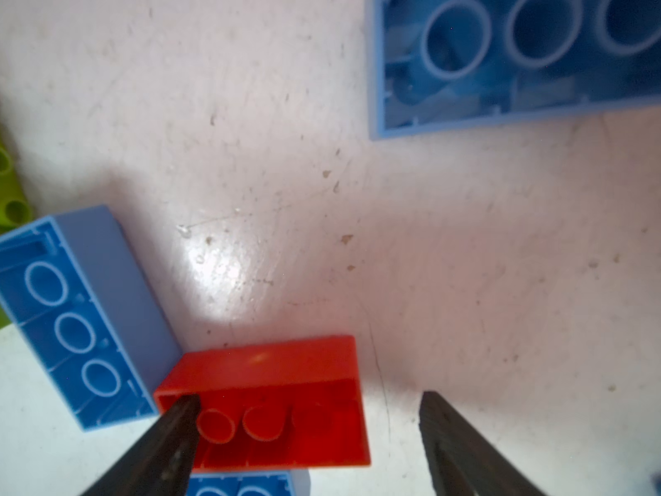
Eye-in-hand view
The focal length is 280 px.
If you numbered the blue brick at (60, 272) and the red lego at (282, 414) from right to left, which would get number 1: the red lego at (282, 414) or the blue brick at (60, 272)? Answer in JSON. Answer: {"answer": "the red lego"}
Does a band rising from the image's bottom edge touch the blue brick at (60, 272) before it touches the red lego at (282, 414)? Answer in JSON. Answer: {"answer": "no"}
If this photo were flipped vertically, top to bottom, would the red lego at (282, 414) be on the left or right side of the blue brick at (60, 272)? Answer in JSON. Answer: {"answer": "right"}
